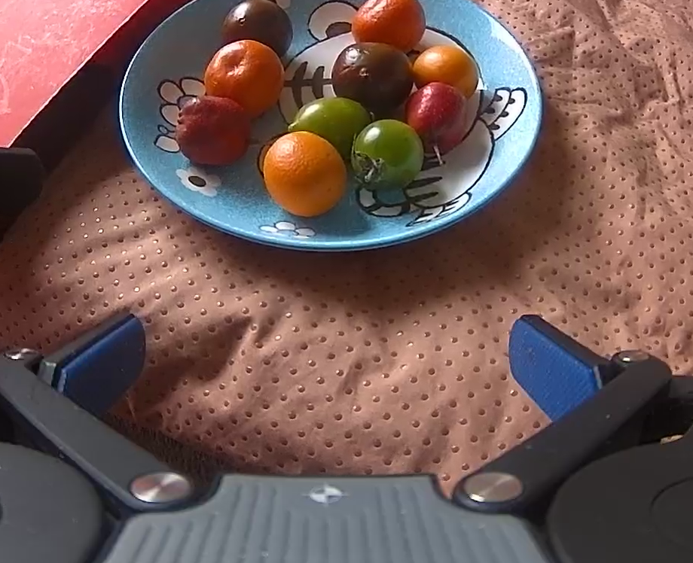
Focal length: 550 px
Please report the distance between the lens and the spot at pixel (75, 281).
~20.7 centimetres.

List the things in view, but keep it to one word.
Tomatoes

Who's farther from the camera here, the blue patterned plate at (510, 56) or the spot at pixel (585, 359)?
The blue patterned plate at (510, 56).

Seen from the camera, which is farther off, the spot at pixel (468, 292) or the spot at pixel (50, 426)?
The spot at pixel (468, 292).

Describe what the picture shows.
A gripper with two blue-padded fingers is open in front of a blue cartoon plate of small round red, orange, green and dark produce on a dotted brownish-pink cloth.

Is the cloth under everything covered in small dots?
Yes, it has small dots all over it.

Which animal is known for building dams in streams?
The beaver

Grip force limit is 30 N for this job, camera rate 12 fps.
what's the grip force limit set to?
30 N

